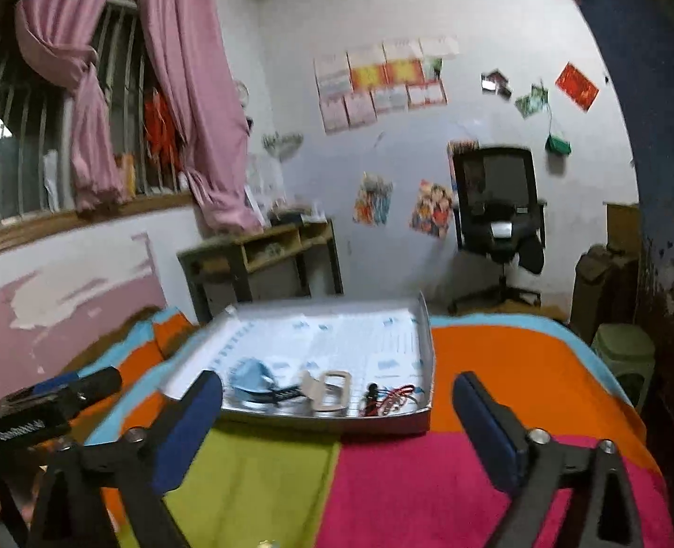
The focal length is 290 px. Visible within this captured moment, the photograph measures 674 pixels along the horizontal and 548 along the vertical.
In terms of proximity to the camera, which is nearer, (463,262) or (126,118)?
(126,118)

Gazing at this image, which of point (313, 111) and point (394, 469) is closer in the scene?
point (394, 469)

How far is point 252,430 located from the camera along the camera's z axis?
28.0cm

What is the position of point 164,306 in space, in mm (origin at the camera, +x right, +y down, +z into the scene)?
(-787, 136, 1144)

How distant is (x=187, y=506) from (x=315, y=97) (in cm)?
245.4

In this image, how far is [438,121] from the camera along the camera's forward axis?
69.63 inches

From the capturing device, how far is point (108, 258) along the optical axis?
2.937ft

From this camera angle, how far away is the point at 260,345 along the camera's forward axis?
1.396 ft

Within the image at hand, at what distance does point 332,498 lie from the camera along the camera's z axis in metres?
0.203

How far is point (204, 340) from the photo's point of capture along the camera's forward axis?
437 millimetres

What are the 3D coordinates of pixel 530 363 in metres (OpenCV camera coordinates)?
(0.240, 0.106, 0.288)

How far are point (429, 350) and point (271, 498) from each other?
0.777 feet

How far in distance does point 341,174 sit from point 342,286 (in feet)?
2.901

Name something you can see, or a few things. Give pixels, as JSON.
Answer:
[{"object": "red cord bracelet", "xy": [392, 394]}]

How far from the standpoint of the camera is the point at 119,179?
0.856 m

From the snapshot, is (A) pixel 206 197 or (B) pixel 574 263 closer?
(A) pixel 206 197

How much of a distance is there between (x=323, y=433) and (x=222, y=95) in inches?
71.15

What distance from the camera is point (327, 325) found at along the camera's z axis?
0.457 meters
